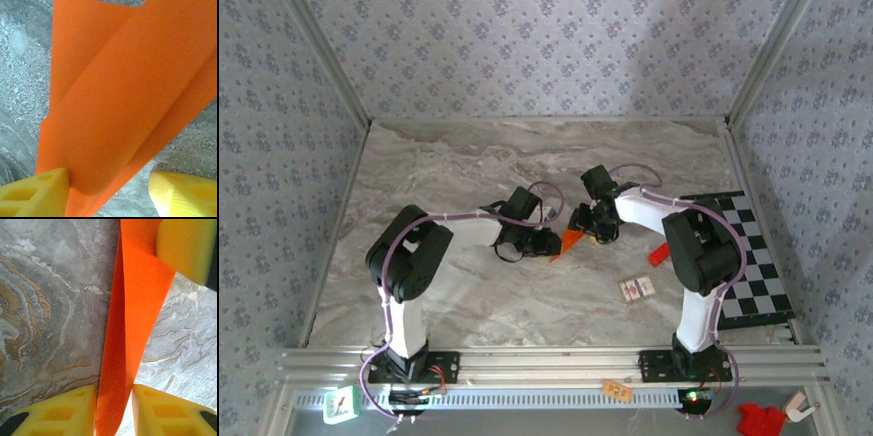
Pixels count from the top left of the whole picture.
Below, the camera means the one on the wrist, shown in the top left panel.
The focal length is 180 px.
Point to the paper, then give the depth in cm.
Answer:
(125, 90), 7.4 cm

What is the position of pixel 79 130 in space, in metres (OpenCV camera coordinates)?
(-0.014, 0.011, 0.088)

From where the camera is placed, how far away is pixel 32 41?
8.9 centimetres

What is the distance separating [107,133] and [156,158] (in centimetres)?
2.7

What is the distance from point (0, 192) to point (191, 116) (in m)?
0.080

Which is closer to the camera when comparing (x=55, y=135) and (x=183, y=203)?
(x=183, y=203)

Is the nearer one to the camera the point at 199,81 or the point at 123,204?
the point at 199,81

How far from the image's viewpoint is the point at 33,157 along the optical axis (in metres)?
0.116

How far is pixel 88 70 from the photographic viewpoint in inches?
3.07

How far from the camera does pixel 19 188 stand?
0.071 meters

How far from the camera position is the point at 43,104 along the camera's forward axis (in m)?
0.099

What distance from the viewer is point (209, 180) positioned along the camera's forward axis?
2.86 inches

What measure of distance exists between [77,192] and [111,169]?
0.092 feet

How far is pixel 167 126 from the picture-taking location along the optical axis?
2.95 inches

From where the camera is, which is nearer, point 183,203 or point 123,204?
point 183,203

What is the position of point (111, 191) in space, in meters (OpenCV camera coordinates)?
(0.001, 0.045, 0.095)

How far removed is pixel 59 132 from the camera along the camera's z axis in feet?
0.306
